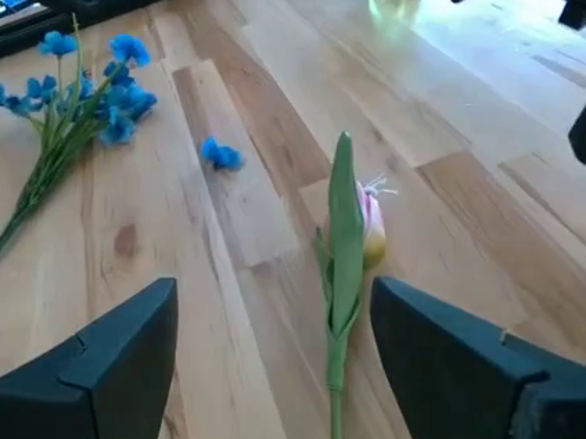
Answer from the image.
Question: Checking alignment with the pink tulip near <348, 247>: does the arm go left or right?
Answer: Right.

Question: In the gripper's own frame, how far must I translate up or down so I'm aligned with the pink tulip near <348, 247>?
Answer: Down by 37 mm.

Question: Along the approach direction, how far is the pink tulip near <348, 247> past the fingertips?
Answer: Around 114 mm.

